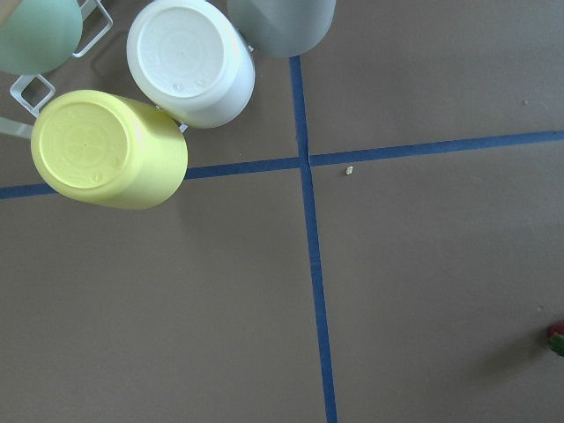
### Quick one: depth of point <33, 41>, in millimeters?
About 254 mm.

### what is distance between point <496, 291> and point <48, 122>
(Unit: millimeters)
About 377 mm.

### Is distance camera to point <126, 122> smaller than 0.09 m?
No.

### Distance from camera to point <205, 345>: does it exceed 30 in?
No.

